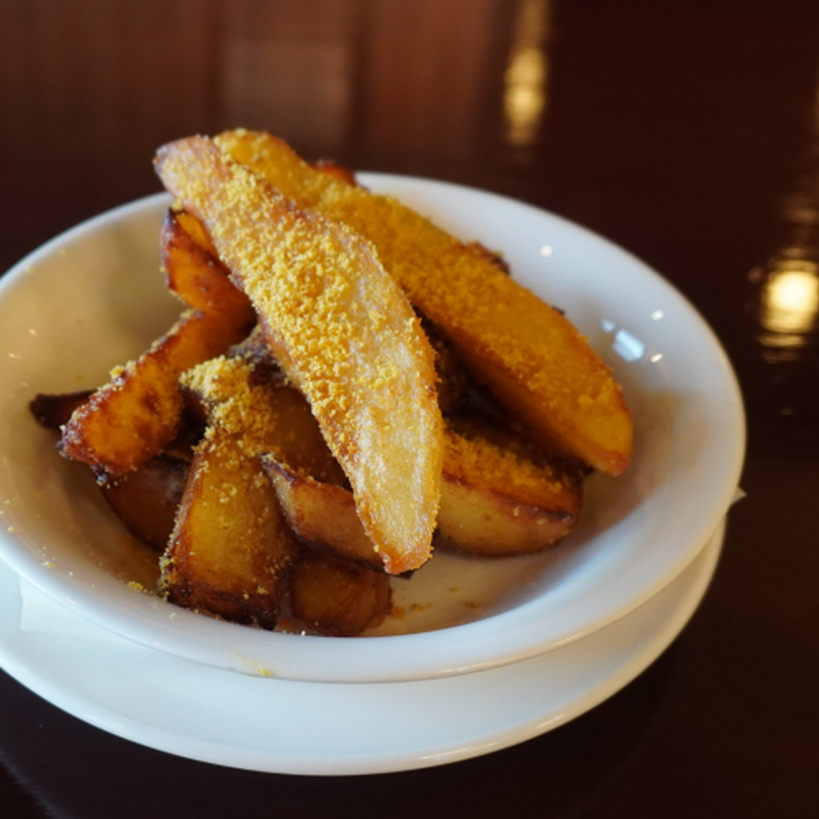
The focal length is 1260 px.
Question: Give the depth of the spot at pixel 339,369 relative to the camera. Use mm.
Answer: 226 mm

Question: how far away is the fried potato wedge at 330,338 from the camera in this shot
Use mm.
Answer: 229 mm

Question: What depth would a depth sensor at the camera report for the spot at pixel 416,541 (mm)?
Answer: 213 mm

